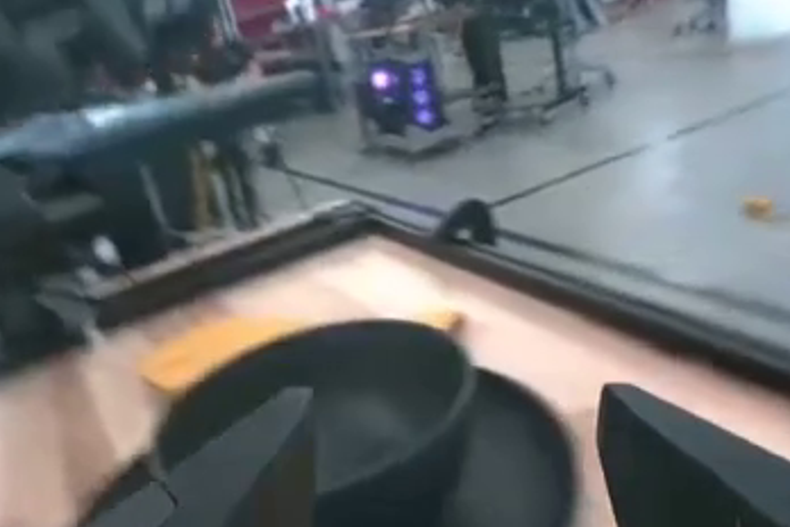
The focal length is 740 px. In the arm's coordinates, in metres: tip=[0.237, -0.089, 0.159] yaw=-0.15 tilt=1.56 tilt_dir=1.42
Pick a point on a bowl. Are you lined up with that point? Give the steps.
Bowl: pixel (343, 407)
Where the gripper would land if lowered straight down: below the image
Offset right in the image ~ -0.063 m
Offset up in the image ~ 0.262 m
Image right, in the arm's axes = (cos(yaw), sin(yaw)) = (cos(-0.15), sin(-0.15)) = (0.989, -0.149)
Image up, in the arm's axes = (-sin(yaw), cos(yaw)) = (0.149, 0.989)
Move = offset right * image right + offset up * image up = -0.063 * (0.989, -0.149) + 0.262 * (0.149, 0.989) = (-0.023, 0.269) m
Target = tip + move = (0.237, -0.089) + (-0.023, 0.269) = (0.214, 0.180) m
Length of the move = sqrt((-0.023)**2 + 0.269**2) = 0.270 m
Lined up (within 0.02 m)? 0.270 >= 0.02, so no
